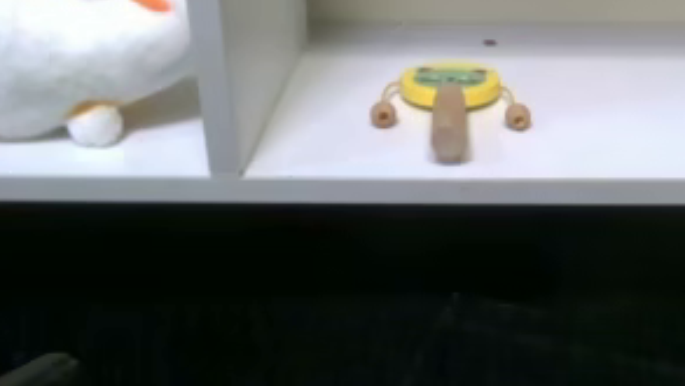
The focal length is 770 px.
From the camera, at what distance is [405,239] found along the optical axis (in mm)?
432

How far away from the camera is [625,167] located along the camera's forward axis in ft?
0.99

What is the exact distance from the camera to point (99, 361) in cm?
36.7

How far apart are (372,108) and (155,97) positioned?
0.355 ft

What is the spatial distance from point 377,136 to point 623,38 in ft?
0.60

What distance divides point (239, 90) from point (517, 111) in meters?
0.12

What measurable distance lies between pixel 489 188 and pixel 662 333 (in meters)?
0.12

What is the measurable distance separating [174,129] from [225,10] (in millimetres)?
78

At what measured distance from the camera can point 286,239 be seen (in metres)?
0.44

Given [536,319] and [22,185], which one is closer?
[22,185]

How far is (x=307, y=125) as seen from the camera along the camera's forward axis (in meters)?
0.35

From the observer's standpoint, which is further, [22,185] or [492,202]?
[22,185]

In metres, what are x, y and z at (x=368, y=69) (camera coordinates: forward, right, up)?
(0.410, 0.015, 0.067)

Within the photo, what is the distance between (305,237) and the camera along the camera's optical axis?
44.2 cm

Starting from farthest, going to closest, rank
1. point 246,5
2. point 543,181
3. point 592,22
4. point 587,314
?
point 592,22 > point 587,314 > point 246,5 > point 543,181

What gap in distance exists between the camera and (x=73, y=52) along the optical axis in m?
0.33

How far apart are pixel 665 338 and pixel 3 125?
1.014ft

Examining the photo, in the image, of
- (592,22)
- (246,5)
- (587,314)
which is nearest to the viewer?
(246,5)

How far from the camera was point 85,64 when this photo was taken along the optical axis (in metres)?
0.33

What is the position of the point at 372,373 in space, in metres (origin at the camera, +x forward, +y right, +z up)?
(0.345, 0.015, -0.079)

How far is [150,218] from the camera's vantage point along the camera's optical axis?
0.47 metres

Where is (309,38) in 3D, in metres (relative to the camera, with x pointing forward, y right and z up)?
(0.452, -0.018, 0.091)

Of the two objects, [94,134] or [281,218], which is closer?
[94,134]
